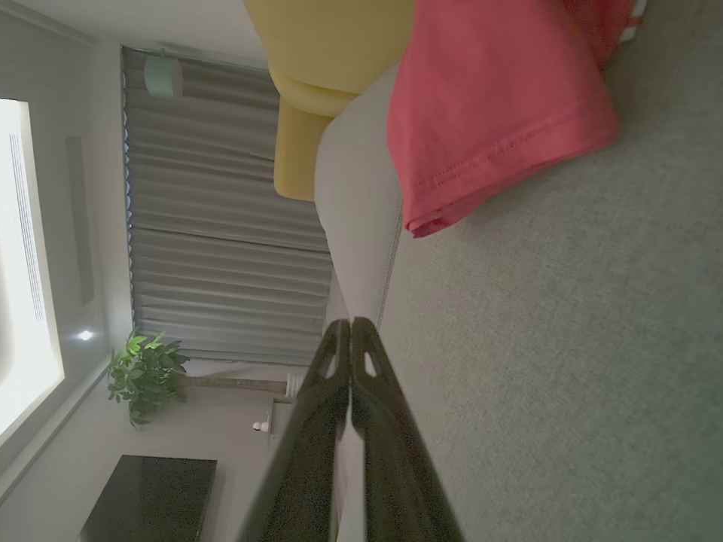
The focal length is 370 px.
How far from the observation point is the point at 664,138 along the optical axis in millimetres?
130

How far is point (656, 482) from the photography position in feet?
0.376

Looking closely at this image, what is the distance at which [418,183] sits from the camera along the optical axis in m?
0.207

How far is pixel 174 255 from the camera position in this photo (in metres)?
3.736

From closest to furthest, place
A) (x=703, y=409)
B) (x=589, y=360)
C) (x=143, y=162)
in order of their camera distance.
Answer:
(x=703, y=409) → (x=589, y=360) → (x=143, y=162)

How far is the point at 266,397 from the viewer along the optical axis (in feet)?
11.655

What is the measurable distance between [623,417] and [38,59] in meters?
3.695

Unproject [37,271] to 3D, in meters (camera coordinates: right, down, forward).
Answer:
(-2.549, -0.004, 2.763)

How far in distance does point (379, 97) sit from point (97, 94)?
3.556 m

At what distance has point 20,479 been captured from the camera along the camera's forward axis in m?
2.415

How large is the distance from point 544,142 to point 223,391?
12.910 feet

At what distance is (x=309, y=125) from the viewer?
8.706 ft

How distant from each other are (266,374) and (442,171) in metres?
4.135

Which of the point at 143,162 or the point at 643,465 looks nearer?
the point at 643,465

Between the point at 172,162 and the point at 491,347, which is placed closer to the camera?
the point at 491,347

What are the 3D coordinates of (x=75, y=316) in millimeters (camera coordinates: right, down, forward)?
(-2728, 429, 3362)

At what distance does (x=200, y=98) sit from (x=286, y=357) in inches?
109.45

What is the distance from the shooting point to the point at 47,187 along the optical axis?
9.195ft

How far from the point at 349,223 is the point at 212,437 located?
2942mm

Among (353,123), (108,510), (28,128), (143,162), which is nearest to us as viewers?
(353,123)

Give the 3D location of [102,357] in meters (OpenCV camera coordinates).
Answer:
(-2.880, 0.960, 3.897)

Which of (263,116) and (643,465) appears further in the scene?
(263,116)

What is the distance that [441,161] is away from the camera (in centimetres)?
19.7
